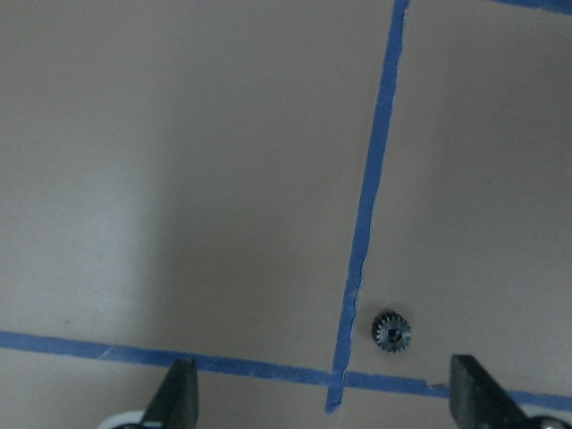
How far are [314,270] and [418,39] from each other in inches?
5.89

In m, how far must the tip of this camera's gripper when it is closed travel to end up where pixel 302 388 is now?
0.11

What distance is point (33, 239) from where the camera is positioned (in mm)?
242

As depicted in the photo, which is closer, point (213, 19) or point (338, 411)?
point (213, 19)

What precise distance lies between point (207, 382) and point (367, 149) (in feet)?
0.56

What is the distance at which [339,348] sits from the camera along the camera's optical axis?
0.26 m

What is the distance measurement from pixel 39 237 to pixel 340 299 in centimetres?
18.2

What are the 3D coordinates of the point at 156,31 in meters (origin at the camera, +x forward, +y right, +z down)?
(0.236, -0.075, -0.105)

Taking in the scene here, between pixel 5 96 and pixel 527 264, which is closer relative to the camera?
pixel 5 96

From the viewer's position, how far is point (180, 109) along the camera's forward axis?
24.0cm

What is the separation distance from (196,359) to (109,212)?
0.335 feet

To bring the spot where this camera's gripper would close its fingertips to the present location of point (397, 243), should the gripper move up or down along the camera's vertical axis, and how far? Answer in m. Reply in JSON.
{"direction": "up", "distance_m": 0.041}

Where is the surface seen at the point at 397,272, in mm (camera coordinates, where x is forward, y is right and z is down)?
(253, 66, 34)

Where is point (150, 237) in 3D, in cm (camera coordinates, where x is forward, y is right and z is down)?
(24.5, -8.1, 1.2)

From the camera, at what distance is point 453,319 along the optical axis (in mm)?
257

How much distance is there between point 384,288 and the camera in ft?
0.83

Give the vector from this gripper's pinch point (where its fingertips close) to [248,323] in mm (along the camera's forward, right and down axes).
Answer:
(91, -36, 7)

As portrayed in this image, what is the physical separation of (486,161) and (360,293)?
0.11m

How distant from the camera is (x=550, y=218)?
25.5 centimetres

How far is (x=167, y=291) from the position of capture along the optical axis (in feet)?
0.81

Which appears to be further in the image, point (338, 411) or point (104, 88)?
point (338, 411)

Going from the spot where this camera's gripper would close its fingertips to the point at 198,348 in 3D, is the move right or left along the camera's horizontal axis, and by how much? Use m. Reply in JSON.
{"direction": "left", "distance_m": 0.067}

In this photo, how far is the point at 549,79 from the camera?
24.8cm

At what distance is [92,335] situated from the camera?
0.25 m
